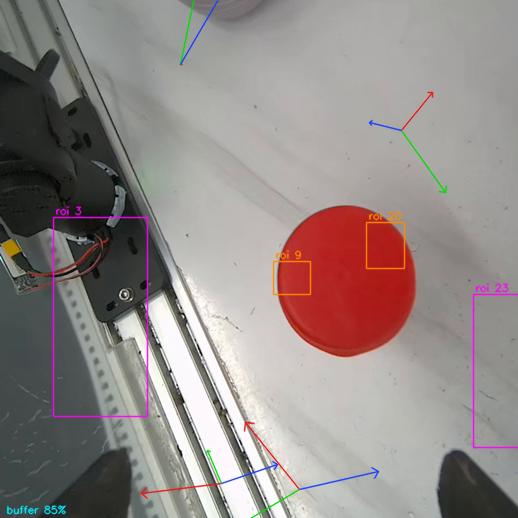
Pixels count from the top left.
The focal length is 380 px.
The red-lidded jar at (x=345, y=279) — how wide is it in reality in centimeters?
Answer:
about 6 centimetres
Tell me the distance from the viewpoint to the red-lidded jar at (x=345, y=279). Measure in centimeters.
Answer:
about 18 centimetres
